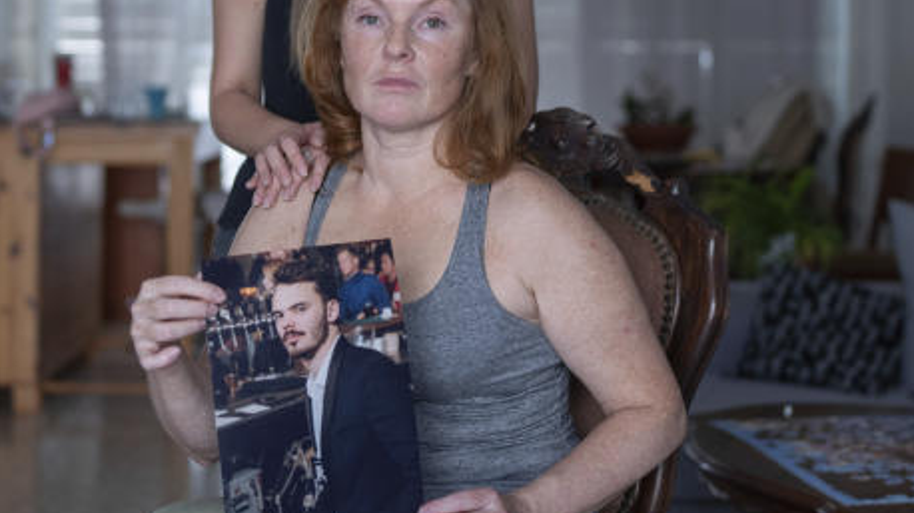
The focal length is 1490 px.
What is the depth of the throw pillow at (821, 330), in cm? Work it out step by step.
Endpoints: (749, 318), (905, 340)
Physical size: about 36.2 cm
Apparent size = sqrt((905 - 749)^2 + (340 - 318)^2) = 158 px
Distance from the camera = focal length * physical size / apparent size = 1490 * 36.2 / 158 = 341.4 cm
